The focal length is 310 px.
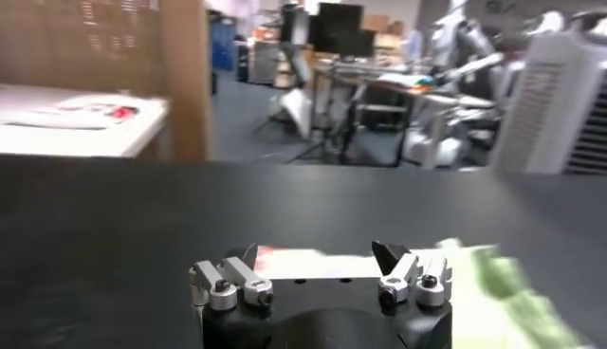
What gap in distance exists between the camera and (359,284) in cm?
17.5

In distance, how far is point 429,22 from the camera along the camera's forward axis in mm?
6875

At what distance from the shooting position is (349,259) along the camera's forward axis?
37.3 cm

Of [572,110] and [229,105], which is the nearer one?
[572,110]

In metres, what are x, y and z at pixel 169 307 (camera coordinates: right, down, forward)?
(-0.124, 0.121, 0.285)

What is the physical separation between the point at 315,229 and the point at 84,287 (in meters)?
0.262

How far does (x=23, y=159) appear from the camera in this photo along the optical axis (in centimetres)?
51.5

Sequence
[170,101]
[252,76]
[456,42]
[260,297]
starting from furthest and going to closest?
[252,76] → [456,42] → [170,101] → [260,297]

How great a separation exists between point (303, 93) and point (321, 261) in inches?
147.67

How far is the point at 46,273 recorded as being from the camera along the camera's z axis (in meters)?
0.305

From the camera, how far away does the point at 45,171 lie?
19.31 inches

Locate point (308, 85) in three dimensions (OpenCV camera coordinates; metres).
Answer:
(0.061, -1.162, 4.027)

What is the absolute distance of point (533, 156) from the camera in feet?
4.232

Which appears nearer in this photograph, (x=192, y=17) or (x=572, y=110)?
(x=192, y=17)

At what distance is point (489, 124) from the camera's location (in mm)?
1583

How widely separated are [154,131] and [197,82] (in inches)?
8.49

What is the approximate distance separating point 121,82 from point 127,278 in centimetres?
113.6

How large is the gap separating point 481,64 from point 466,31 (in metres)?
0.300

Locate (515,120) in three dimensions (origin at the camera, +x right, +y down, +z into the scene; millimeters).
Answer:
(984, -256, 1438)

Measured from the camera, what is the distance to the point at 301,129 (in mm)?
3289

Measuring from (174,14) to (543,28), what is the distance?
6.032 feet

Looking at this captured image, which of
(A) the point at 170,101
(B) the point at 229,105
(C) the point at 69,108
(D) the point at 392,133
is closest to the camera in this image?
(C) the point at 69,108

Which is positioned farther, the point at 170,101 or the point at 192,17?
the point at 170,101
